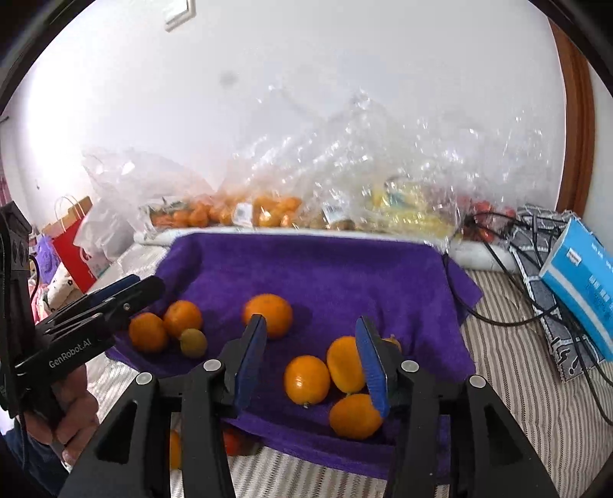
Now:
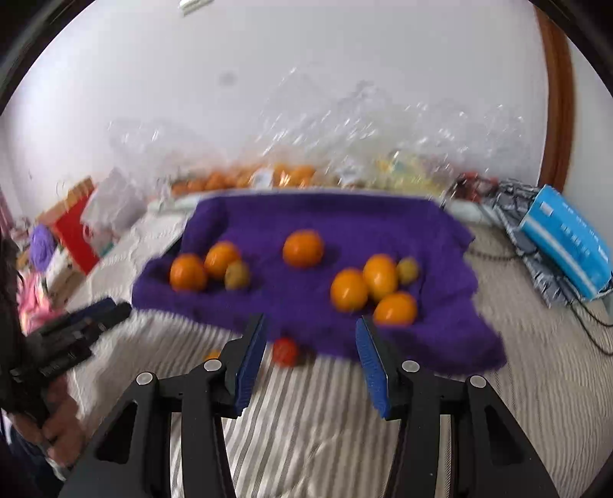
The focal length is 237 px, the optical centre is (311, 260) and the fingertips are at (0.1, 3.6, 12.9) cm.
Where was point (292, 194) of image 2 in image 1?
[270, 235]
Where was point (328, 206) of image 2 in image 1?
[307, 253]
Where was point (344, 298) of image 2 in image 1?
[298, 392]
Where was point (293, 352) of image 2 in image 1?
[236, 446]
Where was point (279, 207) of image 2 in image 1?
[255, 251]
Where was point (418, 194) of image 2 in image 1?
[416, 238]
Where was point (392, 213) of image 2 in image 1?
[383, 263]
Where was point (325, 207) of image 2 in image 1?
[304, 254]
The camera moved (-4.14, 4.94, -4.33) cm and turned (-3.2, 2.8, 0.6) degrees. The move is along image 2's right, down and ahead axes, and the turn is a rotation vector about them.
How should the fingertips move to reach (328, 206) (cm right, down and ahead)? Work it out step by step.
In image 1: (307, 253)
Lens distortion: small
Without the rotation = (307, 253) rotated by (3.2, -2.8, -0.6) degrees = (295, 240)
Parallax in y = 240 - 206 = 34 px
Pixels from centre = 240 - 260 = -20 px
Depth = (focal length * move down - pixels from centre * move ahead) / parallax = (237 * 4.94 - (-20) * (-4.33)) / 34 = (1170.78 - 86.6) / 34 = 1084.18 / 34 = 31.9 cm
Right of the camera: about 2.3 cm
Down from the camera: about -7.4 cm
Offset = (right, down, depth) - fingertips = (2.3, -7.4, 31.9) - (0.1, 3.6, 12.9) = (2.2, -11.0, 19.0) cm
Between the fingers? no
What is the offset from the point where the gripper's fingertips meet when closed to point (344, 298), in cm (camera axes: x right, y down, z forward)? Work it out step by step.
In image 1: (298, 392)
Lens distortion: too large to triangulate
Depth by eye: about 19.1 cm
Right of the camera = (x - centre x) * depth / focal length = (344 - 311) * 19.1 / 237 = 2.7 cm
Down from the camera = (y - centre y) * depth / focal length = (298 - 260) * 19.1 / 237 = 3.1 cm
Offset = (right, down, depth) - fingertips = (2.7, 3.1, 19.1) - (0.1, 3.6, 12.9) = (2.6, -0.5, 6.2) cm
Between the fingers? no
